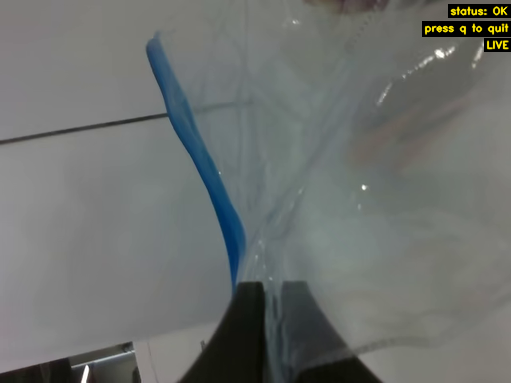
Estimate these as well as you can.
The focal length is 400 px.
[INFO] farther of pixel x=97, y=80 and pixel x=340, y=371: pixel x=97, y=80
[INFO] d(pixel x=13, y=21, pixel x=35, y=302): 289 millimeters
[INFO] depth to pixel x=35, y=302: 438 millimeters
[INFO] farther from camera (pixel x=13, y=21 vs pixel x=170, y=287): pixel x=170, y=287
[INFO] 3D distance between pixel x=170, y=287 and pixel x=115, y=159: 154 millimeters
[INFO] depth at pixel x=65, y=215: 427 millimeters
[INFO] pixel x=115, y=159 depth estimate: 422 millimeters
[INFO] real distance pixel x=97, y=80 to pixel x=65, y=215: 147 millimeters
